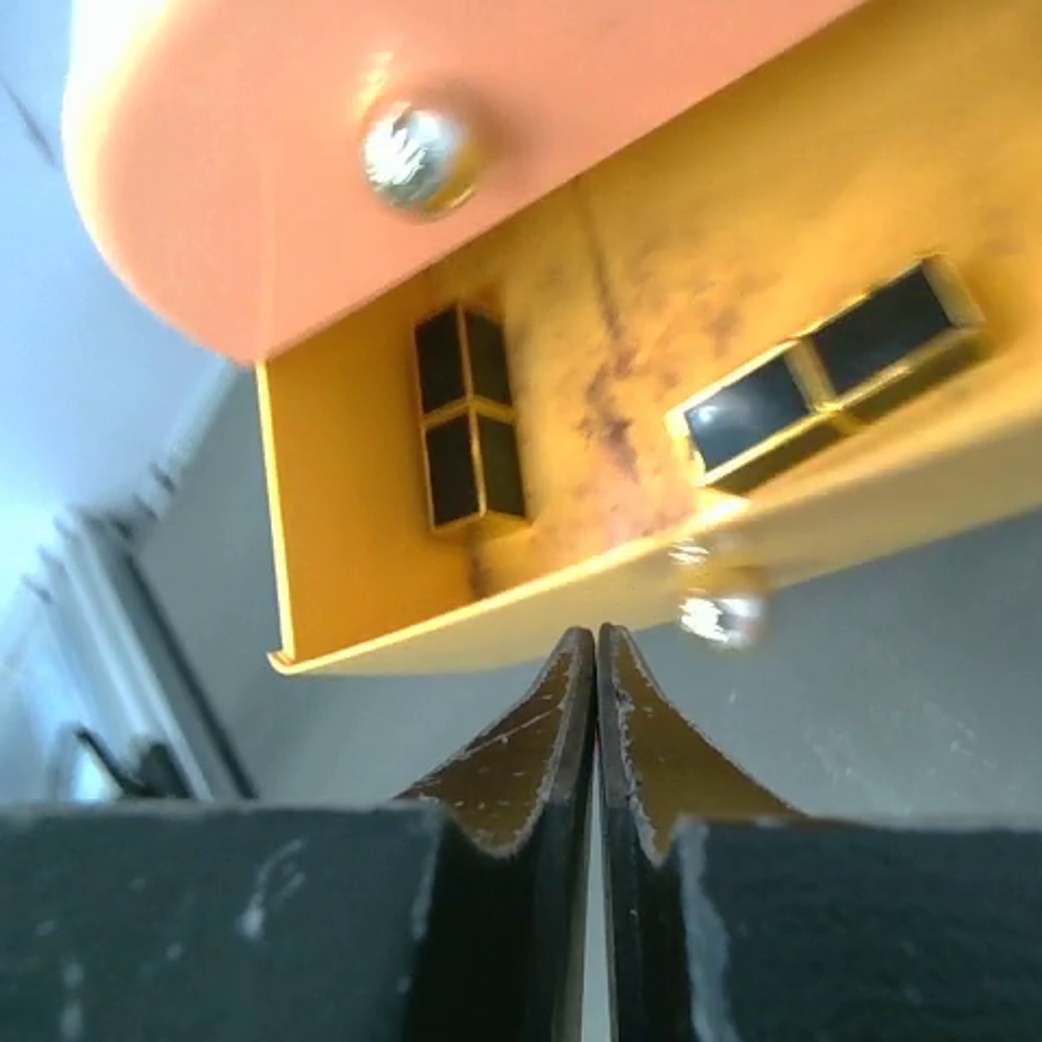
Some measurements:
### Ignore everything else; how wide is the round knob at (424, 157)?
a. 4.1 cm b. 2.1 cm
b

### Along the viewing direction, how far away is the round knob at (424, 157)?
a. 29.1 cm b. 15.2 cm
b

